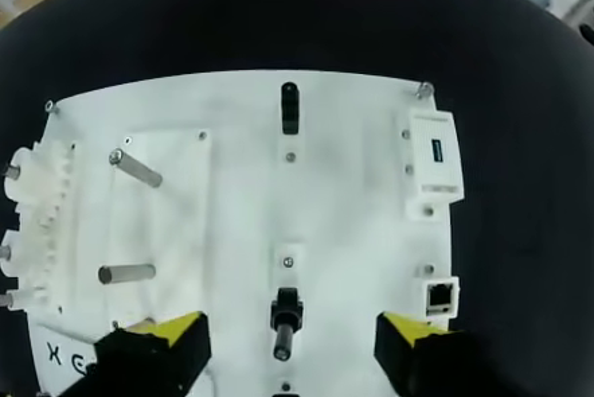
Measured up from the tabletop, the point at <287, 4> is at 0 millimeters.
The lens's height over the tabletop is 150 millimeters.
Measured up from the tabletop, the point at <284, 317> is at 36 millimeters.
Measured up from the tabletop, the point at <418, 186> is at 24 millimeters.
